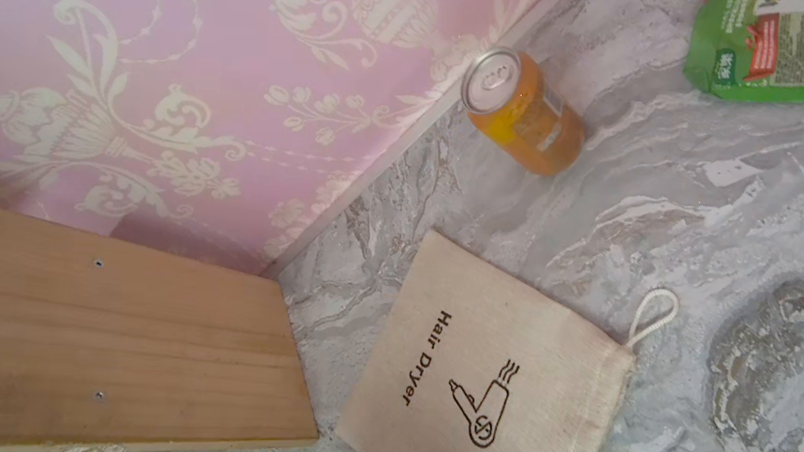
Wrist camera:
I need the length of the orange can located at (516, 105). I need it in inches. Answer: 4.6 in end to end.
Range to the orange can located at (516, 105) (inches)? Answer: About 14.8 in.
Depth to the beige pouch located at (495, 378), please. I need it in inches. Answer: About 17.3 in.
